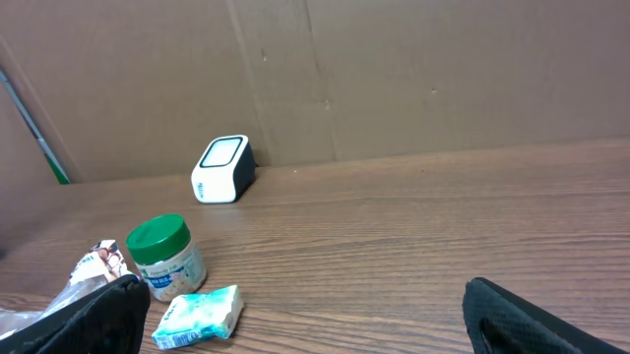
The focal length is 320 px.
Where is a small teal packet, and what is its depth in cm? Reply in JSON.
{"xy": [202, 315], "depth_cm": 30.6}
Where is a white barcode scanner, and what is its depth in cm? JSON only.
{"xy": [221, 178], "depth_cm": 56.1}
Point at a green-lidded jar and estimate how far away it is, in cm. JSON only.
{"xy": [160, 245], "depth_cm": 34.3}
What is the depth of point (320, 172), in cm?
61.7
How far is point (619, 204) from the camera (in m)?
0.37
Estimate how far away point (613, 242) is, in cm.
32.0
